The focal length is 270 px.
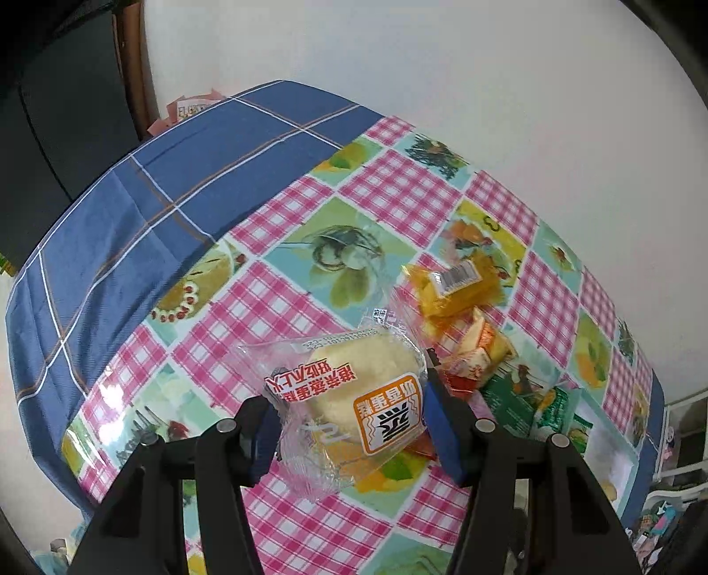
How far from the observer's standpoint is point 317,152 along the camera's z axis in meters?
0.328

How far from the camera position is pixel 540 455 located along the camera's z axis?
5.7 centimetres

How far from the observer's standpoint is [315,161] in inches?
12.53

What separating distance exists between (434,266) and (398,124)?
252 millimetres

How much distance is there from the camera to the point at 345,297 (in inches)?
9.85

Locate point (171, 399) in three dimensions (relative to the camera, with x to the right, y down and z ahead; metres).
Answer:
(-0.153, 0.080, 0.181)

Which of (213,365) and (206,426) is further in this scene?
(213,365)

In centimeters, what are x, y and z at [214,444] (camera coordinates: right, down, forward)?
(-3.9, 4.0, 6.2)

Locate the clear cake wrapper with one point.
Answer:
[354,394]

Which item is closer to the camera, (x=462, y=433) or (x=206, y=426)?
(x=462, y=433)

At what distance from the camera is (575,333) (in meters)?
0.287

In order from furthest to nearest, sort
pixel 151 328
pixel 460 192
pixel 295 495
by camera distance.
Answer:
pixel 460 192 > pixel 151 328 > pixel 295 495

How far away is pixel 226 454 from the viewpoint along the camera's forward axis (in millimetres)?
61

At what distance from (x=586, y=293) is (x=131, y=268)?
2.025ft

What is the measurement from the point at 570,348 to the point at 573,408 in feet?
0.304

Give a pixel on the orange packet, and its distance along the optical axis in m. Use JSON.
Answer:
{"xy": [456, 288], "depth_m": 0.225}

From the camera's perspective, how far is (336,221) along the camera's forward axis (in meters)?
0.283

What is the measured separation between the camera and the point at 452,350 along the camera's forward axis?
250 millimetres

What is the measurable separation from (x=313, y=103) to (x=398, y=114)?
0.154 m
